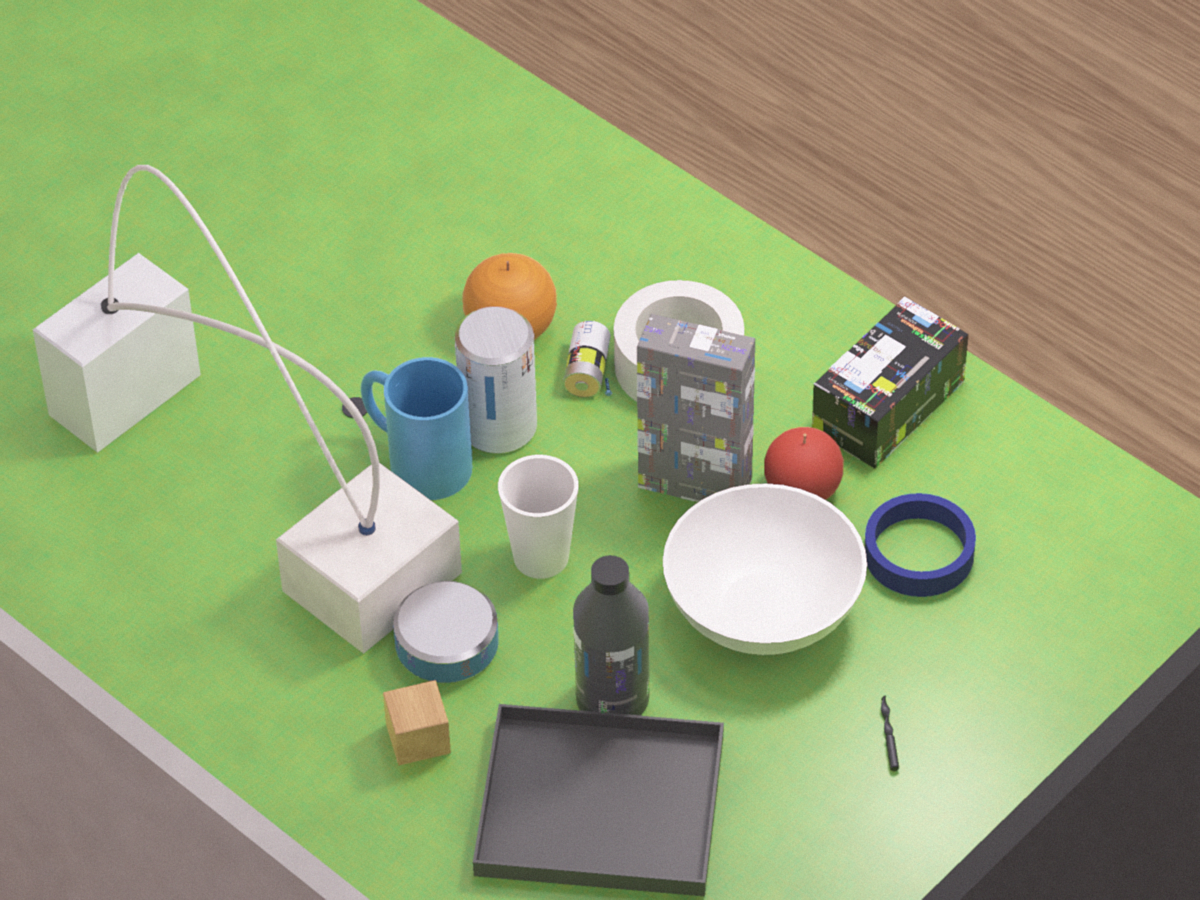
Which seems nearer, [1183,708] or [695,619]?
[1183,708]

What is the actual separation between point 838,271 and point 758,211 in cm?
98.0

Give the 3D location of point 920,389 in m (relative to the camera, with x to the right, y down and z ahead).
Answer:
(0.273, -0.052, 3.237)

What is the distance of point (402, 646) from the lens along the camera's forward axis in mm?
3091

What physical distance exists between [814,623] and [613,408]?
29.5cm

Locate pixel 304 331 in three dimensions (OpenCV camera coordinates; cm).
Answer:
(-26.1, -10.5, 335.9)

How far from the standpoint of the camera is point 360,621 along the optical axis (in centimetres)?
309.1

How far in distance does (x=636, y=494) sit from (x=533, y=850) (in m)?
0.375

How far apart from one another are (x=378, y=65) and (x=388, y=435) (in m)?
0.511

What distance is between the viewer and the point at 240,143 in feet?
11.524

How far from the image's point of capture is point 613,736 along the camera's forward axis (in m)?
3.064

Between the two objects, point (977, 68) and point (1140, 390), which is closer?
point (1140, 390)

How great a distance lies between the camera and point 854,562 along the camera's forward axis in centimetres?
312.6

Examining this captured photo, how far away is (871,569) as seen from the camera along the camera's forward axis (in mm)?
3168

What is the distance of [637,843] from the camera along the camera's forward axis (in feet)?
9.829

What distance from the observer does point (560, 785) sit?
9.952ft

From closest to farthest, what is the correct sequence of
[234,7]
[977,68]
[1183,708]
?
[1183,708], [234,7], [977,68]
